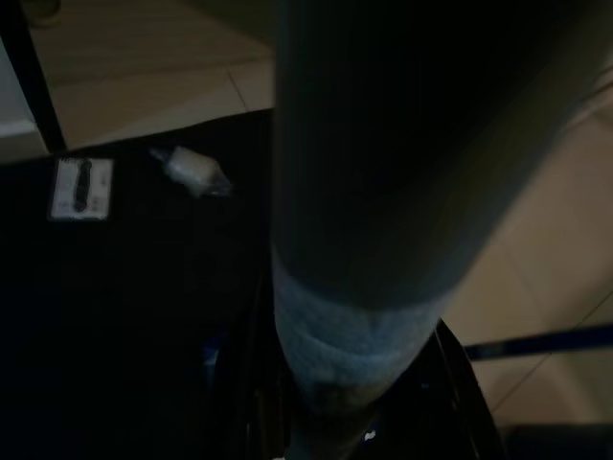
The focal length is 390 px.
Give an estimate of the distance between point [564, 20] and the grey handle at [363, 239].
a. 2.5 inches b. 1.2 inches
b. 1.2 inches
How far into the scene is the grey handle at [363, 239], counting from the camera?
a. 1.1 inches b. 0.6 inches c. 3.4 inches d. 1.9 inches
d. 1.9 inches
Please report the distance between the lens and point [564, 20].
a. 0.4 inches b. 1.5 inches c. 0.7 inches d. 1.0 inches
b. 1.5 inches
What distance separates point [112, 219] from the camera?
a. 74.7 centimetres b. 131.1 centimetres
a. 74.7 centimetres
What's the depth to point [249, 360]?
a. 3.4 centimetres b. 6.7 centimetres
b. 6.7 centimetres
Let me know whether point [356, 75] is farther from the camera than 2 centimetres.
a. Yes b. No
a. Yes
